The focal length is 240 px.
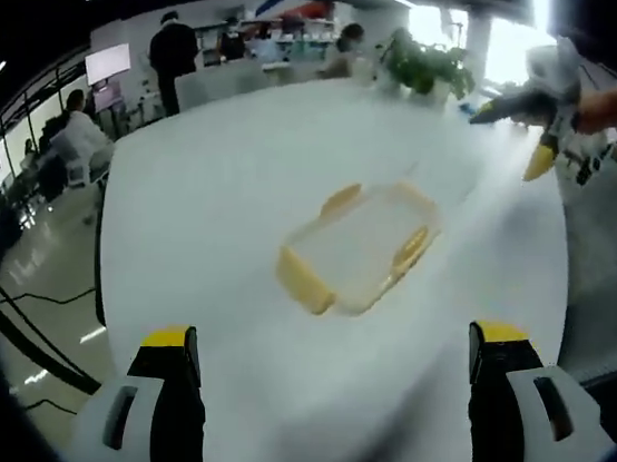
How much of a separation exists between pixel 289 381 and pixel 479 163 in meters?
0.515

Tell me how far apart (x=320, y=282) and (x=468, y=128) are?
70.7 cm

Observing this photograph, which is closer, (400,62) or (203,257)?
(203,257)

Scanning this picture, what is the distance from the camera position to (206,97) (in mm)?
841

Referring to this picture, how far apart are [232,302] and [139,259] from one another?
0.150 m

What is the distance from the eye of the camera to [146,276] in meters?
0.224

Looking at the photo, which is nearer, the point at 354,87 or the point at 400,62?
the point at 400,62

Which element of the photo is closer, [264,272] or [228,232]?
[264,272]

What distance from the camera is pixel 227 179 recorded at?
35.8cm

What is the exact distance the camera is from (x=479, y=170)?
36.4 centimetres

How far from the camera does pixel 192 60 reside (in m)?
1.605

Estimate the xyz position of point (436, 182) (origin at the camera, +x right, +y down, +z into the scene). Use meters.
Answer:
(0.204, -0.078, 0.335)

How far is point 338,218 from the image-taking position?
0.912 ft

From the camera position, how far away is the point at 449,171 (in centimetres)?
35.9

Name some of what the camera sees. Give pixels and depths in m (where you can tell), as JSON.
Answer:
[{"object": "clear plastic container", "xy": [355, 245]}, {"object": "potted plant", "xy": [427, 60], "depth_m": 0.609}, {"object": "round white table", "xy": [216, 195], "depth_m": 0.329}, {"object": "latches", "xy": [301, 283], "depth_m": 0.214}]

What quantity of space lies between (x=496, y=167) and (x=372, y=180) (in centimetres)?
31.8

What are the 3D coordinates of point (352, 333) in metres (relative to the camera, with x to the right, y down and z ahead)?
(0.034, 0.084, 0.178)

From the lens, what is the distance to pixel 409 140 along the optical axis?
457 millimetres
